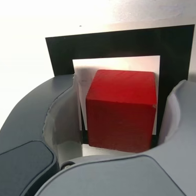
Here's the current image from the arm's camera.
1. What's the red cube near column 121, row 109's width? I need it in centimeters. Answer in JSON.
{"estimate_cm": 3.9}
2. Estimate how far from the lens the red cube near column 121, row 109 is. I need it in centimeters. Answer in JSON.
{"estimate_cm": 11.5}
